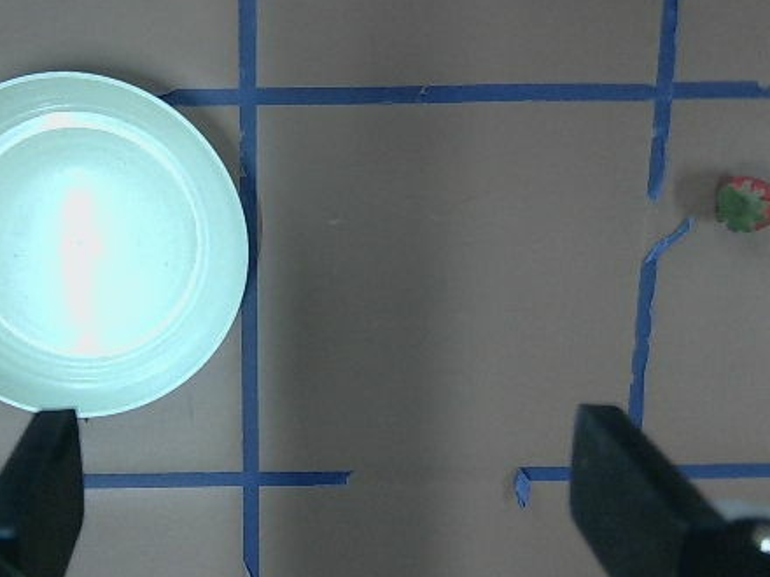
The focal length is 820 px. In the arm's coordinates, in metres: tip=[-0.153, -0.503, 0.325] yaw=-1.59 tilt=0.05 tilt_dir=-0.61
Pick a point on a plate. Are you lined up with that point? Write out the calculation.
Plate: at (70, 240)
Going straight down, the gripper lands at: (283, 205)
Error right in the picture ~ -0.124 m
Error up in the picture ~ -0.017 m
Picture right, in the arm's axes = (cos(yaw), sin(yaw)) = (cos(-1.59), sin(-1.59)) = (-0.019, -1.000)
Picture up, in the arm's axes = (-sin(yaw), cos(yaw)) = (1.000, -0.019)
Move = error right * picture right + error up * picture up = -0.124 * (-0.019, -1.000) + (-0.017) * (1.000, -0.019) = (-0.015, 0.124) m
Goal = tip + move = (-0.153, -0.503) + (-0.015, 0.124) = (-0.168, -0.379) m
Length of the move = sqrt((-0.015)**2 + 0.124**2) = 0.125 m
Lined up (within 0.02 m)? 0.125 >= 0.02, so no
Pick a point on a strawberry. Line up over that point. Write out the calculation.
Strawberry: at (748, 205)
Going straight down, the gripper lands at: (283, 205)
Error right in the picture ~ 0.259 m
Error up in the picture ~ -0.001 m
Picture right, in the arm's axes = (cos(yaw), sin(yaw)) = (cos(-1.59), sin(-1.59)) = (-0.019, -1.000)
Picture up, in the arm's axes = (-sin(yaw), cos(yaw)) = (1.000, -0.019)
Move = error right * picture right + error up * picture up = 0.259 * (-0.019, -1.000) + (-0.001) * (1.000, -0.019) = (-0.006, -0.259) m
Goal = tip + move = (-0.153, -0.503) + (-0.006, -0.259) = (-0.159, -0.762) m
Length of the move = sqrt((-0.006)**2 + (-0.259)**2) = 0.259 m
Lined up before the move (within 0.02 m)? 0.259 >= 0.02, so no
